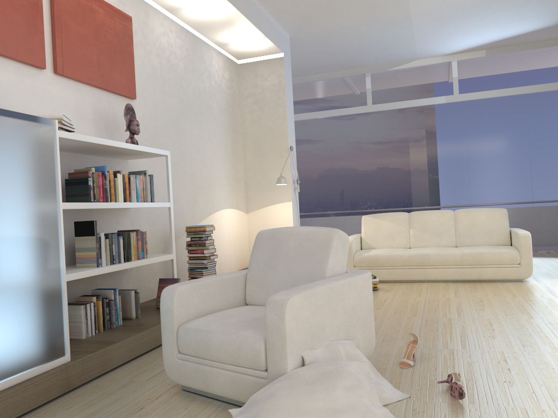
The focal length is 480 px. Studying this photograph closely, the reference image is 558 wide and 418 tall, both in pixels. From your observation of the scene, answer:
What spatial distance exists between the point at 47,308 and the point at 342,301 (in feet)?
5.28

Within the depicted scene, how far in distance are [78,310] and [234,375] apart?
1.49 meters

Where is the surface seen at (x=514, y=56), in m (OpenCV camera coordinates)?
(4.23, -2.74, 8.68)

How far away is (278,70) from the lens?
698cm

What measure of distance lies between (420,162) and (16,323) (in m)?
7.66

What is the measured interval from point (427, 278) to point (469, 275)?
479mm

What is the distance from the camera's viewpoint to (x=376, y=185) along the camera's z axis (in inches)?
586

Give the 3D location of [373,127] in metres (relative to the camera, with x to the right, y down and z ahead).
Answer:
(2.91, -2.53, 14.89)

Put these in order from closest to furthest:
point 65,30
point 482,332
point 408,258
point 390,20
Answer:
1. point 482,332
2. point 65,30
3. point 408,258
4. point 390,20

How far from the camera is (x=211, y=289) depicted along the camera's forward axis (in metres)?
2.88

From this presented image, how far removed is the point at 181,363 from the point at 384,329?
1747mm

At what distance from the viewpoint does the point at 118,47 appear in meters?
4.41

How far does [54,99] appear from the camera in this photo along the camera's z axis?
3.69m

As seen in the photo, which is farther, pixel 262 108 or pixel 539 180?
pixel 539 180

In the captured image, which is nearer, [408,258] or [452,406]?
[452,406]

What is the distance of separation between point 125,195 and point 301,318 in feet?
7.04

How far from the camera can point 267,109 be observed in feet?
23.1

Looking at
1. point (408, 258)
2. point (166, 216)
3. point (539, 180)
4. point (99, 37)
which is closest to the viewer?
point (99, 37)

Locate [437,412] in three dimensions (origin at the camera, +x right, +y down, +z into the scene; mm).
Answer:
(725, 933, 2214)

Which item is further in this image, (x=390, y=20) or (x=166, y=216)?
(x=390, y=20)

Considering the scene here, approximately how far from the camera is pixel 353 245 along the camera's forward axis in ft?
20.2

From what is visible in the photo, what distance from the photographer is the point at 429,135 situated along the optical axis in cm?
880

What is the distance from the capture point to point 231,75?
6.90 metres
